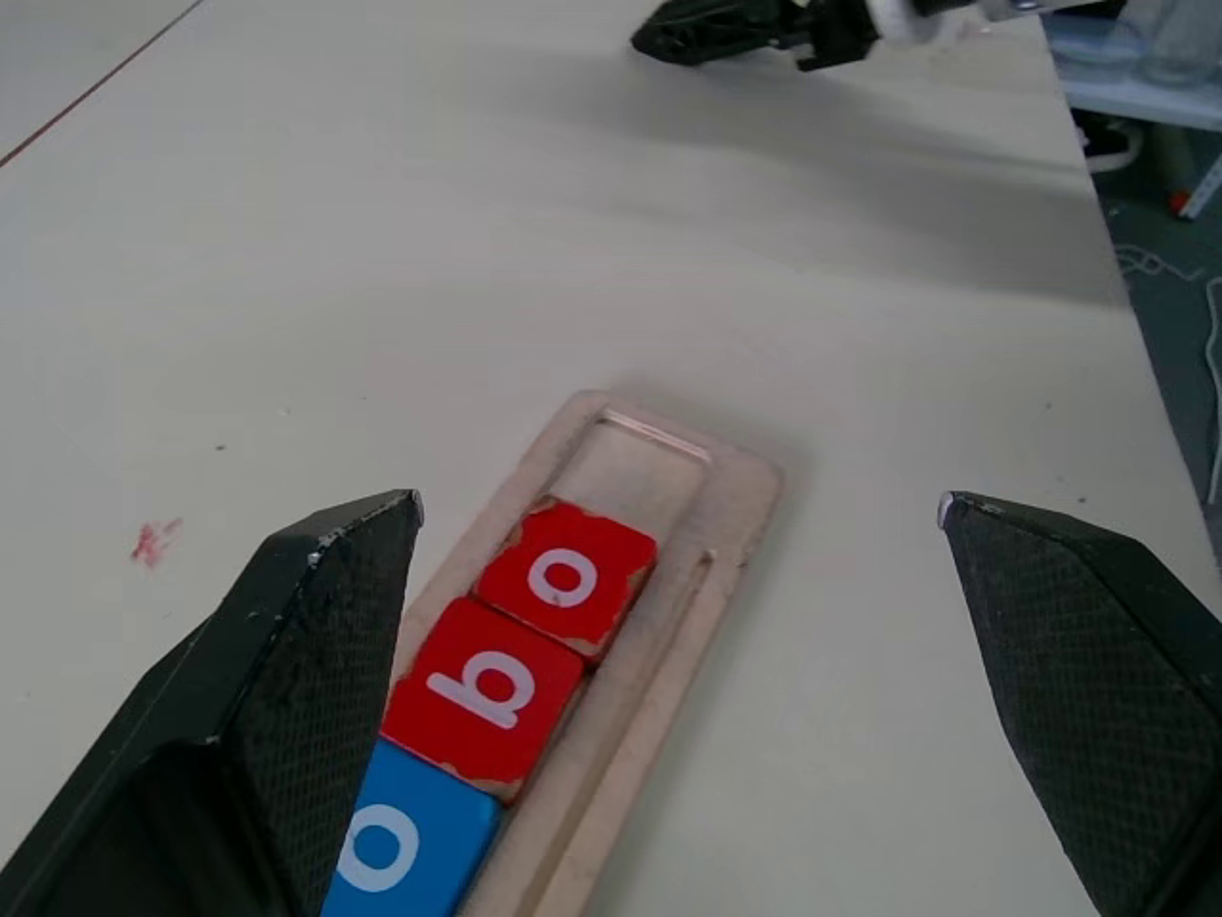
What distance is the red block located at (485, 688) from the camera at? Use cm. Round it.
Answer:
15 cm
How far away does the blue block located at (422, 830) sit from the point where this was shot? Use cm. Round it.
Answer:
14 cm
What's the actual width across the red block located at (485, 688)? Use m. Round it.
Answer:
0.03 m
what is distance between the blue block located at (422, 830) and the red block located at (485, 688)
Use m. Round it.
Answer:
0.03 m
